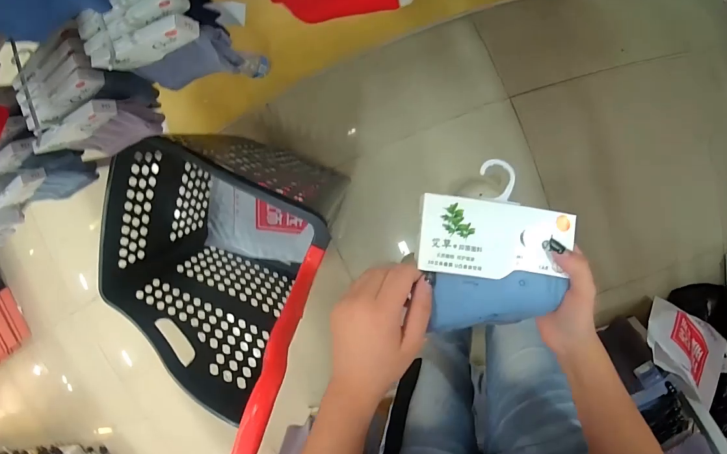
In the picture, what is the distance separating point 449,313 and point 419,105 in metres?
0.78

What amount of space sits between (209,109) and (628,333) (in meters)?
1.30

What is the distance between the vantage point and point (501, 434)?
452 mm

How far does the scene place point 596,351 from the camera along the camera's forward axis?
0.29 m

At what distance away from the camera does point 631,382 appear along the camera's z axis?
2.189 ft

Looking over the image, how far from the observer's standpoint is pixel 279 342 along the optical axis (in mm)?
351

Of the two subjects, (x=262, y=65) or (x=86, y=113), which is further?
(x=262, y=65)

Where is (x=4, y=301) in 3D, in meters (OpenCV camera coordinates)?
(-1.815, 0.272, 1.404)

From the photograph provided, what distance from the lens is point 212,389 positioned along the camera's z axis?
623mm

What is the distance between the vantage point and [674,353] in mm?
658

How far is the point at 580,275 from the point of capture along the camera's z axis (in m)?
0.28

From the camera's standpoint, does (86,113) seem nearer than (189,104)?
Yes

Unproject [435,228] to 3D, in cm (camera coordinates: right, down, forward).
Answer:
(5.5, 0.0, 30.5)

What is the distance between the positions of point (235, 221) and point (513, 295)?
3.052 ft

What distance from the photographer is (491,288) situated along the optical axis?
0.30 meters

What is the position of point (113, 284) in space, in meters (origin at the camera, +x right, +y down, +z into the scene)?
(-0.526, 0.102, 0.724)

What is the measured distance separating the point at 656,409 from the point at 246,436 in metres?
0.81

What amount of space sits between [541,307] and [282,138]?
0.94 metres

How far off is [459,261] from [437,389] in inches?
14.81

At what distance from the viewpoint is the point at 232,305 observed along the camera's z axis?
86.2cm
